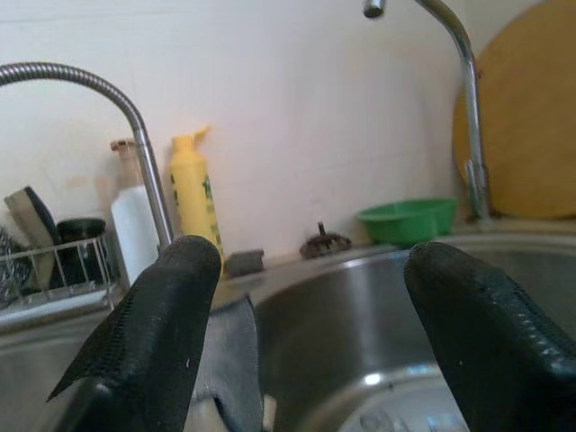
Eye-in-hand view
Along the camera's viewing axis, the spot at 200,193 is 48.5 centimetres out.
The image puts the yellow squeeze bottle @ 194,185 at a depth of 48.2 centimetres.
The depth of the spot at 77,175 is 48.3 centimetres.
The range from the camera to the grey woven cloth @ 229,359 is 31.2 centimetres.
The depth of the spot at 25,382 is 38.3 centimetres.
